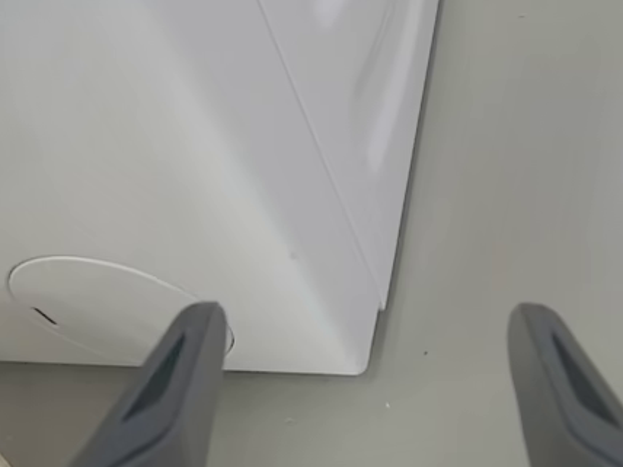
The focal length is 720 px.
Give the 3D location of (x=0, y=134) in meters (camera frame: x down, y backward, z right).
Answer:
(-0.032, -0.230, -0.098)

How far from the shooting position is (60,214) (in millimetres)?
264

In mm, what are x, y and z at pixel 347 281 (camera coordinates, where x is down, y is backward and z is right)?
(20, -306, 16)

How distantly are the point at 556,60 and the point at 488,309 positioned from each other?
0.607 ft

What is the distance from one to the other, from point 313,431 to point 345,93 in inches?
6.31

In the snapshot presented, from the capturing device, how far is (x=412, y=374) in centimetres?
34.6

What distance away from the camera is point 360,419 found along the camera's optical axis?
341 millimetres

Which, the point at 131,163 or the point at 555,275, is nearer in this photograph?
the point at 131,163

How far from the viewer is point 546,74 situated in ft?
1.436

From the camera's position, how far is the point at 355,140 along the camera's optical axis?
1.041 feet

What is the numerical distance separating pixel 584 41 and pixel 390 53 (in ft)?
0.502

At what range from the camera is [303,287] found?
0.899 ft

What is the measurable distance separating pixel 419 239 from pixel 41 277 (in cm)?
19.5

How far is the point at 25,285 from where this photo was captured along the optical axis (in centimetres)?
31.9

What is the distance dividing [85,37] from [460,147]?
28.1 centimetres

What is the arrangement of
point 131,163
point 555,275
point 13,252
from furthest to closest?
1. point 555,275
2. point 13,252
3. point 131,163

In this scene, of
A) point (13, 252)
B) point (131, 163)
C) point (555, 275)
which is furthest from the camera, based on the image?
point (555, 275)

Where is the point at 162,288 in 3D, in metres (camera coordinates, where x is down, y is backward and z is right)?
(0.022, -0.296, -0.060)

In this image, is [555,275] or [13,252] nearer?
[13,252]

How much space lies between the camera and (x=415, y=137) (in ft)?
1.452

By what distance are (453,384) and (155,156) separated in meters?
0.186

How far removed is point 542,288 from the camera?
0.351 meters
